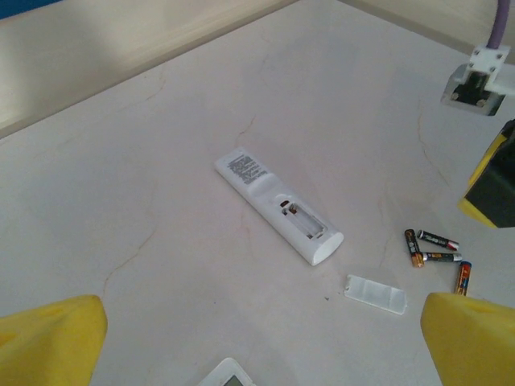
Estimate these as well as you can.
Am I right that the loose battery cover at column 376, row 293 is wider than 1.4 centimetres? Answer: Yes.
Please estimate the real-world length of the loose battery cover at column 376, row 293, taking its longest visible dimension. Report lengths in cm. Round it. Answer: About 6 centimetres, I think.
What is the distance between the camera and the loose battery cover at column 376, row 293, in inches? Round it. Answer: Looks like 13 inches.
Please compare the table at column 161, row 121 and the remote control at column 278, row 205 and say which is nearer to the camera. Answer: the remote control
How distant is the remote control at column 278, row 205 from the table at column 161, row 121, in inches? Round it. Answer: Straight line: 9 inches.
